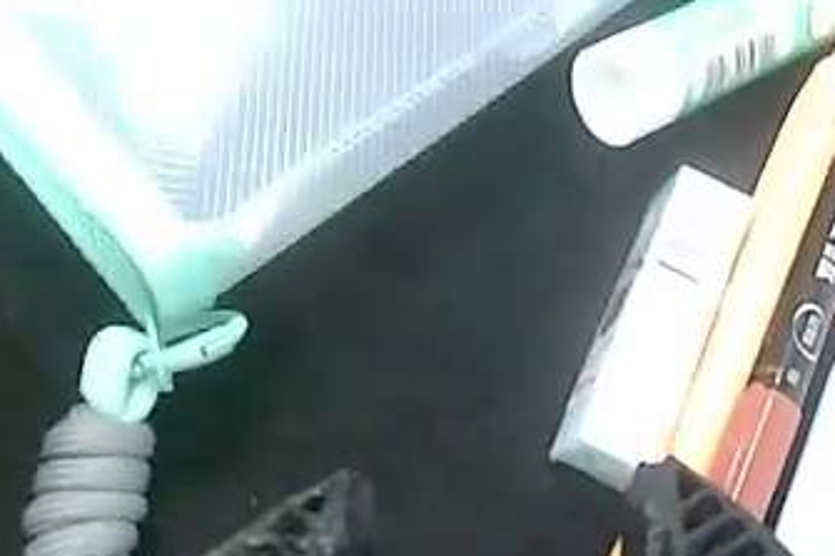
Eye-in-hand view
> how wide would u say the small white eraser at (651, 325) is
2 centimeters
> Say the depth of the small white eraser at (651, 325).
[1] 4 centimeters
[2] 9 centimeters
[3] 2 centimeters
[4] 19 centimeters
4
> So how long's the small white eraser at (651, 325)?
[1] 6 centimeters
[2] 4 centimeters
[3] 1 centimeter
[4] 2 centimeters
1
